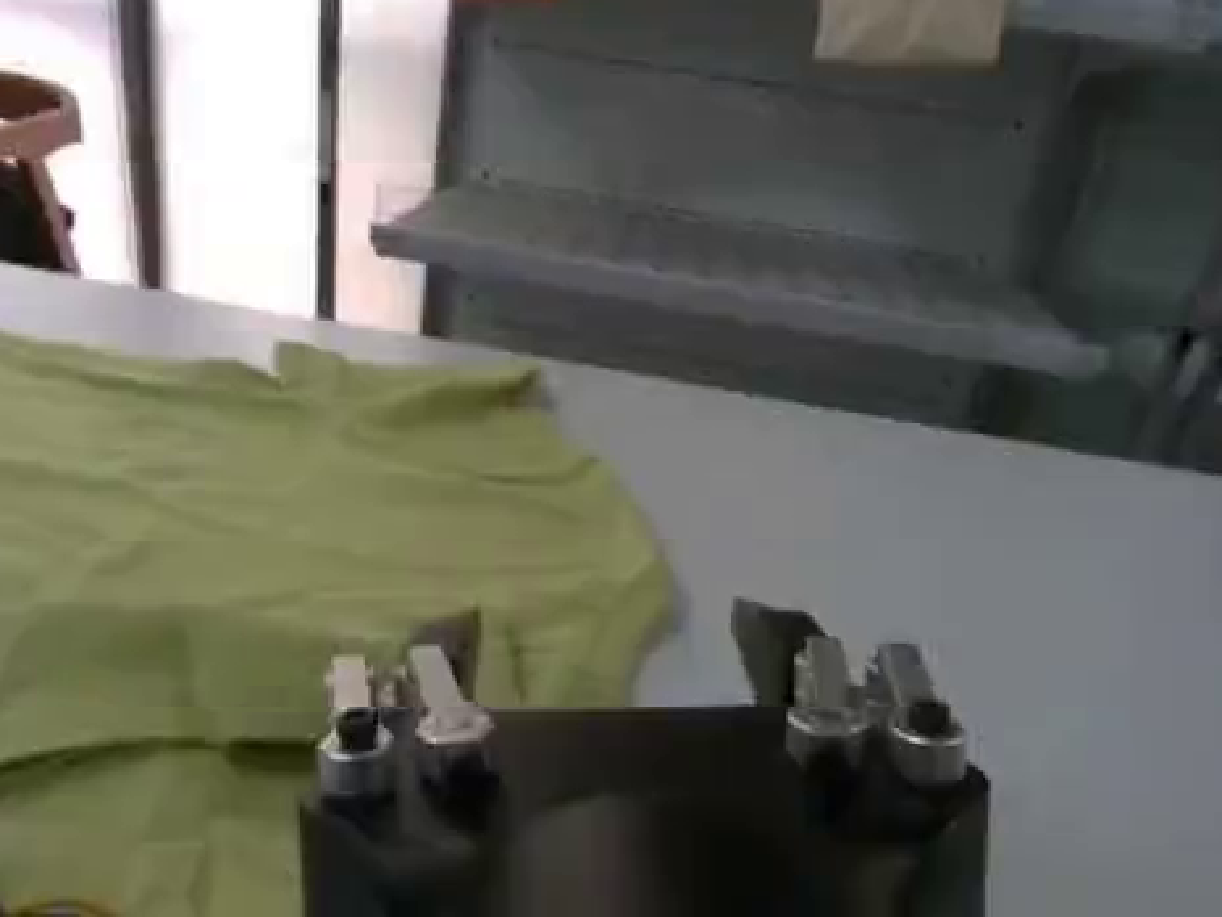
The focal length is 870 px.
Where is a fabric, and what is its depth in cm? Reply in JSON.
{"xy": [913, 9], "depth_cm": 90.6}
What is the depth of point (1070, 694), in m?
0.315
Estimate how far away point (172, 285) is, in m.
1.820
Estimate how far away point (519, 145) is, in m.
1.378
